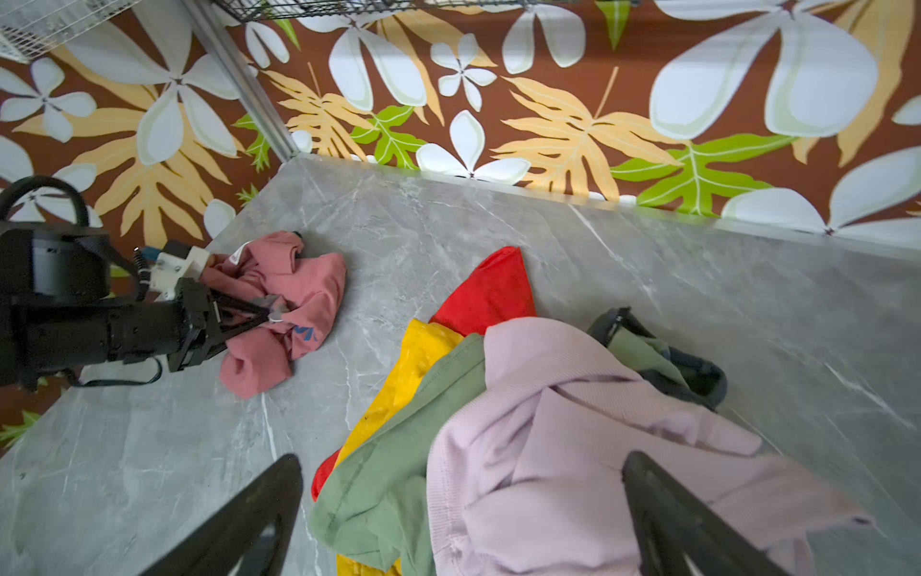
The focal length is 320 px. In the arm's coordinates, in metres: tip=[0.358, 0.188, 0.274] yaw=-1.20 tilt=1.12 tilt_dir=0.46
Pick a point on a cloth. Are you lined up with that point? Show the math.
Cloth: at (303, 289)
Going straight down, the gripper lands at: (496, 508)
Error right in the picture ≈ -0.255 m
Error up in the picture ≈ 0.252 m
Picture right, in the arm's axes = (cos(yaw), sin(yaw)) = (cos(-1.20), sin(-1.20)) = (0.362, -0.932)
Picture up, in the arm's axes = (-sin(yaw), cos(yaw)) = (0.932, 0.362)
Move = error right × picture right + error up × picture up = -0.255 × (0.362, -0.932) + 0.252 × (0.932, 0.362) = (0.143, 0.329) m
New position = tip + move = (0.358, 0.188) + (0.143, 0.329) = (0.501, 0.517) m
Distance to move = √(0.143² + 0.329²) = 0.359 m
Lined up (within 0.02 m)? 0.359 ≥ 0.02, so no
